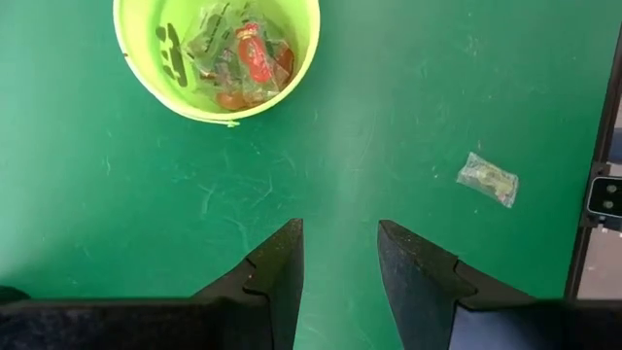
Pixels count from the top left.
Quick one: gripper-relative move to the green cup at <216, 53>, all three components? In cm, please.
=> left: 10.5, up: 6.5, forward: 22.6
